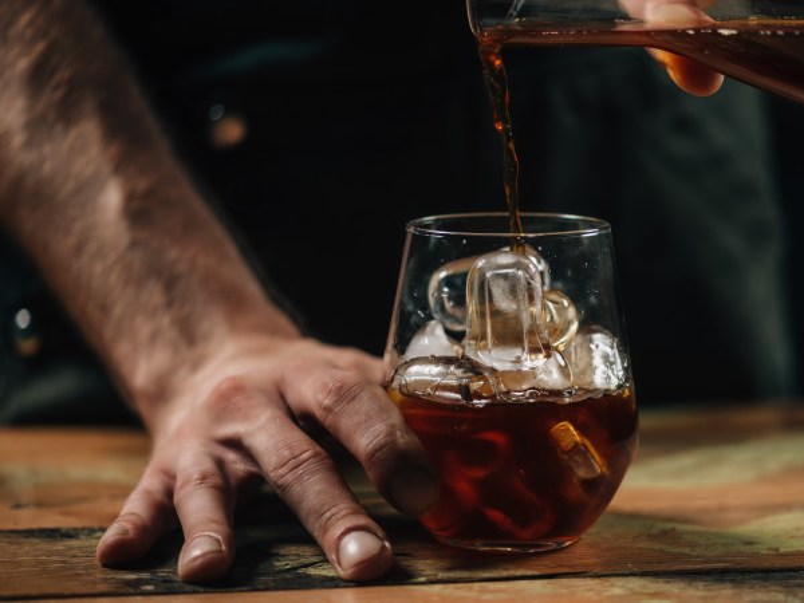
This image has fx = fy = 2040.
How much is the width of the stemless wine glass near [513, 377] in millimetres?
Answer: 80
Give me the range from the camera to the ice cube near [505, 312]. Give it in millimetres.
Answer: 670
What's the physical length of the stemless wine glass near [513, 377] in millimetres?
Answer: 113
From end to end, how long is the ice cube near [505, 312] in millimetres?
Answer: 40
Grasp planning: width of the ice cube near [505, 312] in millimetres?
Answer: 24
